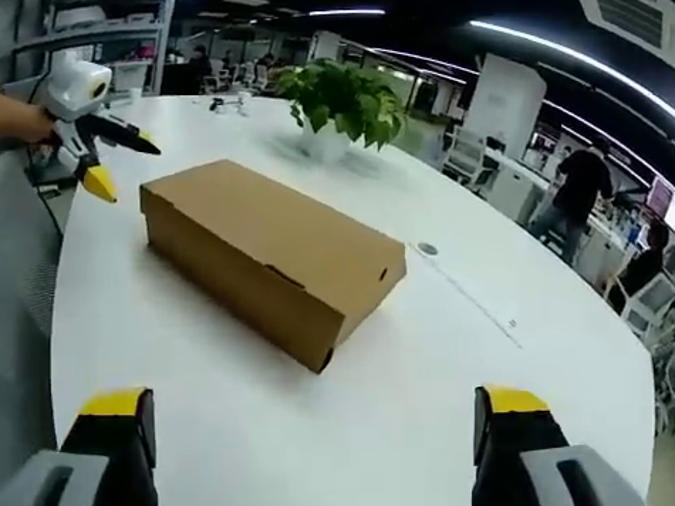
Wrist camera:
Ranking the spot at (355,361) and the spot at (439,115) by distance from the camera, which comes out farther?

The spot at (439,115) lies farther out.

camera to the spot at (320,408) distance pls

The spot at (320,408) sits about 24.7 cm away.

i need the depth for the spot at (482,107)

I'd say 461.3 cm.

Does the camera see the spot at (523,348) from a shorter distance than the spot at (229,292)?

No.

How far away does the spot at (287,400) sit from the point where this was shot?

Estimated at 24.5 cm.

